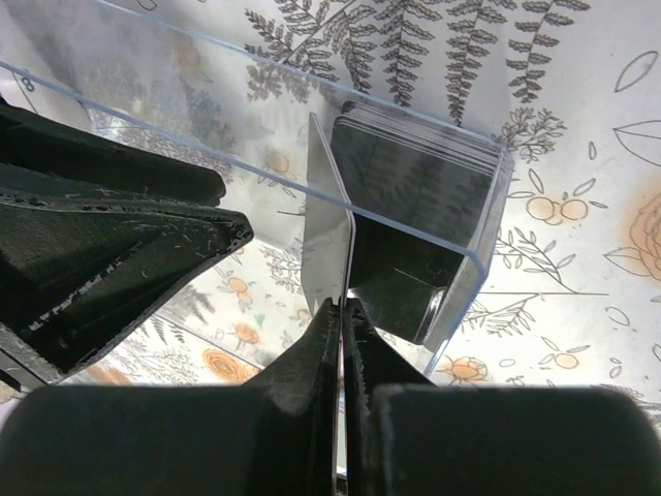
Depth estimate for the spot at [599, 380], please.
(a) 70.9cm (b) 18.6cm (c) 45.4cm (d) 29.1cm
(b)
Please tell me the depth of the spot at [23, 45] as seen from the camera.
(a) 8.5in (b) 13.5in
(a)
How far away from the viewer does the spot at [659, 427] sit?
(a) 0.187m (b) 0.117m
(a)
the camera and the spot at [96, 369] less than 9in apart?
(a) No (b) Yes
(a)
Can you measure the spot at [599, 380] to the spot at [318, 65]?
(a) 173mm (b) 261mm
(a)
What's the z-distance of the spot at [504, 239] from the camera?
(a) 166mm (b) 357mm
(a)
